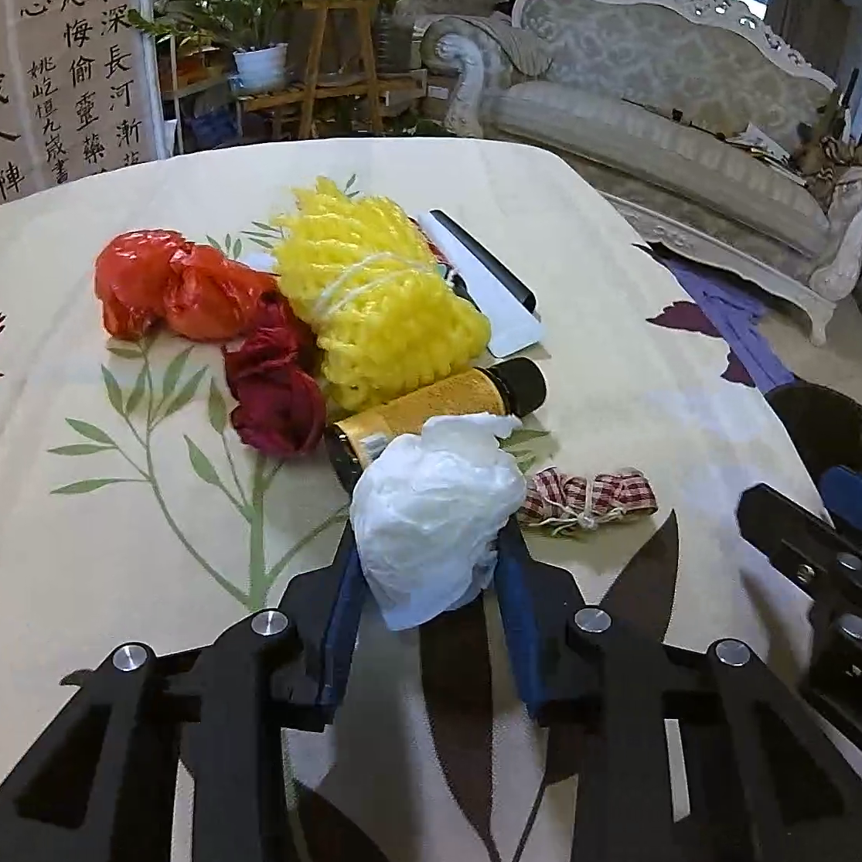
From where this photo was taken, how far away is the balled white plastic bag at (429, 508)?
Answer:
9.6 cm
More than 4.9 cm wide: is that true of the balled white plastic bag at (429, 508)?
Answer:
Nope
